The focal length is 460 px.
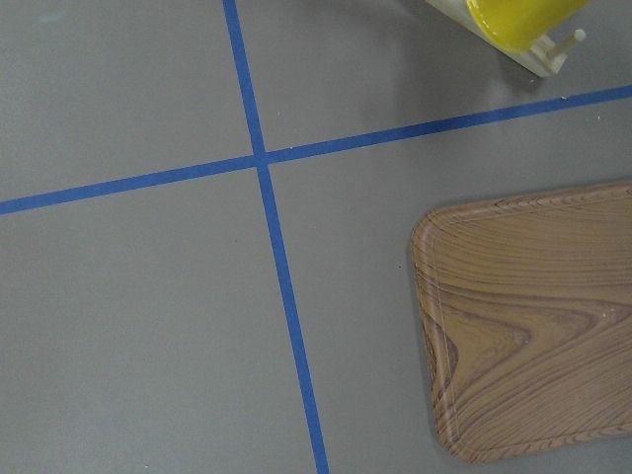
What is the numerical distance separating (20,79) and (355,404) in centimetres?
38.4

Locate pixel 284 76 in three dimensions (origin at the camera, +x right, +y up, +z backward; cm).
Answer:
(-2.6, 13.5, -38.1)

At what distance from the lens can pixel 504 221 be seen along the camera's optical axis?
38.1 cm

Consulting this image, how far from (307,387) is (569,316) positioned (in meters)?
0.229

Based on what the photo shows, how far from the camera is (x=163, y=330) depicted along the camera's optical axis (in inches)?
14.98

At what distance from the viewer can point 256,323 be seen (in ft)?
1.263

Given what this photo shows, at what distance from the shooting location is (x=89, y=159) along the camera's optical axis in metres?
0.373

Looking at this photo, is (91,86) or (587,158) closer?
(91,86)

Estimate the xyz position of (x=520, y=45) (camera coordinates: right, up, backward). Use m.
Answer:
(0.148, 0.140, -0.332)

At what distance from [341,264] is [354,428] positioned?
14.1 cm

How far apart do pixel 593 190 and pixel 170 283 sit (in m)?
0.364

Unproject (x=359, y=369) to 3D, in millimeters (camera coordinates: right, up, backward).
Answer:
(37, -112, -391)

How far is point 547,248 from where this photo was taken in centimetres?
38.4

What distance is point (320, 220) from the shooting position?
0.386 metres

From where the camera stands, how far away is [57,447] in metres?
0.377

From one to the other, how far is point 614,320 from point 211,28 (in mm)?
418

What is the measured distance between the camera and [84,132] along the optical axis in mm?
373

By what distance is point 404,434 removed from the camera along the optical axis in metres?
0.395

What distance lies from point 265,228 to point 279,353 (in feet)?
0.347
